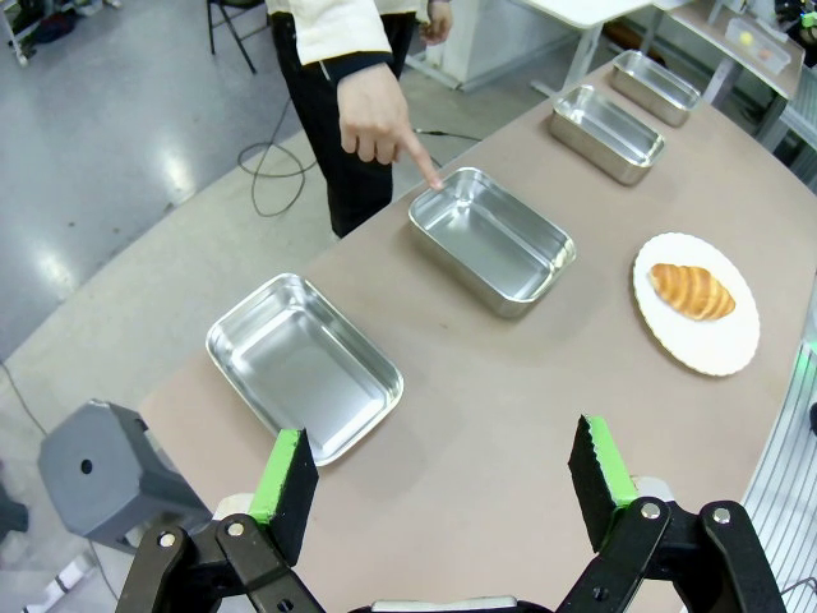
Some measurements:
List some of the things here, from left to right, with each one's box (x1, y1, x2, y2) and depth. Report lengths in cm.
1. gray plastic stool: [38, 401, 212, 553]; 79.4 cm
2. silver metal tray: [206, 273, 403, 466]; 48.6 cm
3. silver metal tray: [410, 167, 576, 317]; 57.0 cm
4. silver metal tray: [550, 86, 665, 185]; 70.6 cm
5. silver metal tray: [611, 51, 701, 126]; 82.0 cm
6. white plate: [633, 234, 760, 377]; 52.7 cm
7. croissant: [650, 263, 735, 321]; 52.6 cm
8. clear plastic container: [726, 18, 791, 74]; 106.6 cm

